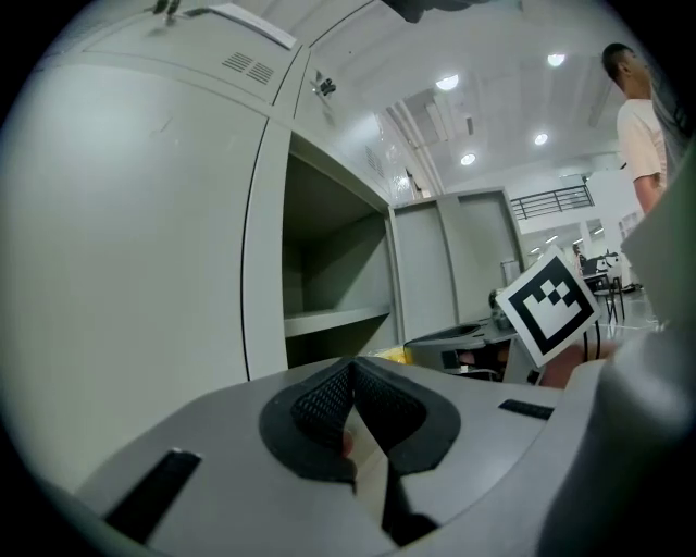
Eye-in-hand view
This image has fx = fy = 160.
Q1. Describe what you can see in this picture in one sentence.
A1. A fisheye view over a grey gripper with black textured fingers shows pale grey metal lockers, one with its door open, with a black-and-white square marker and a person in a light top to the right in a bright room with ceiling lights.

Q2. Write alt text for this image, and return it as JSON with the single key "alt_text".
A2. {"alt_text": "Wide-angle wrist-camera view of a gripper in front of an open grey metal cabinet, with a black-and-white marker and a person on the right."}

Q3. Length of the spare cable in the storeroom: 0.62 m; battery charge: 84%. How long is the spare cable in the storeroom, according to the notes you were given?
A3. 0.62 m

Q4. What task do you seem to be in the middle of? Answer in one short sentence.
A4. It looks like a task involving the open locker, perhaps putting something in or taking something out.

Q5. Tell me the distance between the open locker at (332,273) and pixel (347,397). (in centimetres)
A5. 41.8

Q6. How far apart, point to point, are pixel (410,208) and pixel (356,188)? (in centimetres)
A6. 13.2

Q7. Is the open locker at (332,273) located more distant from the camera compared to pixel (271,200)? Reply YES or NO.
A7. YES

